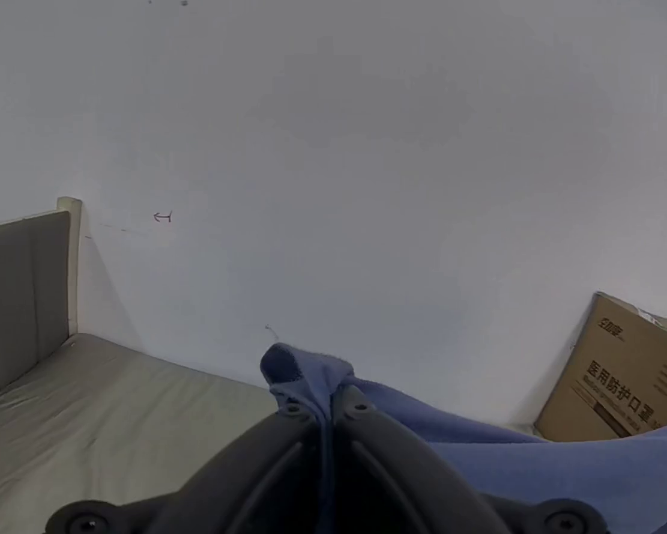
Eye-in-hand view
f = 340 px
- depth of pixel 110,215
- about 76 cm
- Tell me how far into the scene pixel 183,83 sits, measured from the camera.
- about 68 cm
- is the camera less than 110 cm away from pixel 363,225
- yes
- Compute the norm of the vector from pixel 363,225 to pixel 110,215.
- about 65 cm
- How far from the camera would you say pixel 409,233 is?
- about 79 cm
